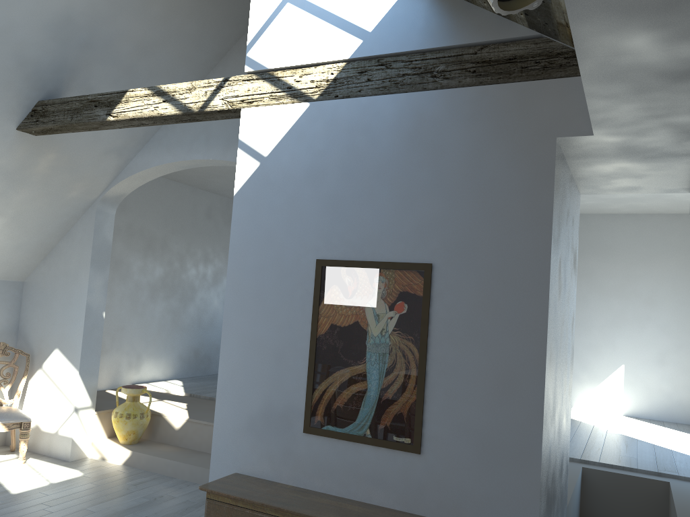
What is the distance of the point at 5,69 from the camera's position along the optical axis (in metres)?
4.60

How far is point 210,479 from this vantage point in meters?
3.85

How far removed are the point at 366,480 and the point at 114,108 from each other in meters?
3.29

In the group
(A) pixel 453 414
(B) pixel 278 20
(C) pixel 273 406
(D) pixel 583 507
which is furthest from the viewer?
(D) pixel 583 507

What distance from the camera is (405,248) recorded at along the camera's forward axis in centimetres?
342

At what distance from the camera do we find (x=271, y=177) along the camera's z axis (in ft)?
12.7

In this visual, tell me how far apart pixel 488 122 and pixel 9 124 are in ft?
13.1

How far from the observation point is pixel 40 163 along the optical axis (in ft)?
18.1

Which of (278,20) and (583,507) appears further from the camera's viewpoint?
(583,507)

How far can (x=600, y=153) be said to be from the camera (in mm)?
3347

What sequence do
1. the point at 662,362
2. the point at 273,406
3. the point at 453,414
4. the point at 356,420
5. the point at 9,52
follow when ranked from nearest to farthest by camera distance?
1. the point at 453,414
2. the point at 356,420
3. the point at 273,406
4. the point at 9,52
5. the point at 662,362

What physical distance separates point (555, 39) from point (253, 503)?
9.79ft

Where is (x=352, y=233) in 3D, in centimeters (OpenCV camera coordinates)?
(4, -15, 358)

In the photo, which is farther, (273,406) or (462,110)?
(273,406)

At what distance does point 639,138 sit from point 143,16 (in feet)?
12.9

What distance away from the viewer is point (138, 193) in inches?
324

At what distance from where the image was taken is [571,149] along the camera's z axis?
10.9 feet

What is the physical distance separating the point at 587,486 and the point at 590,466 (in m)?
0.18

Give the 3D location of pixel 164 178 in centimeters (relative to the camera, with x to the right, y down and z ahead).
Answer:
(-262, -116, 866)

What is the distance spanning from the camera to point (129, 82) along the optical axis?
5378 millimetres

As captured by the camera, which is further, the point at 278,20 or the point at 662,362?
the point at 662,362

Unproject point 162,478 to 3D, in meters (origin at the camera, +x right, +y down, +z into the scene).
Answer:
(-1.78, 2.15, 5.83)

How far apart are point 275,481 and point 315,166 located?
1953mm
